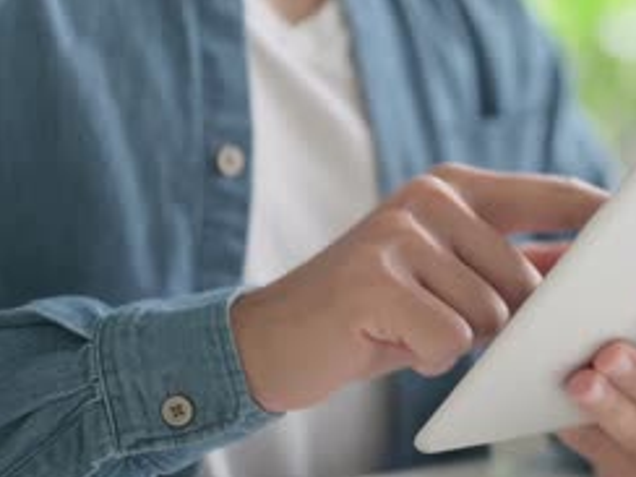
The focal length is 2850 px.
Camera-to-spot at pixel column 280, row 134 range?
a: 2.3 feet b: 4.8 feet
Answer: b
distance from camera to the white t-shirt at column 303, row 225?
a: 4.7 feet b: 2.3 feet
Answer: a
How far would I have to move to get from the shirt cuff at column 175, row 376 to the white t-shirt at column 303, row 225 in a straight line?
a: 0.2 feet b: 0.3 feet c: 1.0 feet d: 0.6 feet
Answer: c
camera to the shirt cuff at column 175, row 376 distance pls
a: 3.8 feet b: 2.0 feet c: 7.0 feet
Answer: a
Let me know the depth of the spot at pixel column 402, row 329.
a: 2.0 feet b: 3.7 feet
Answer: b
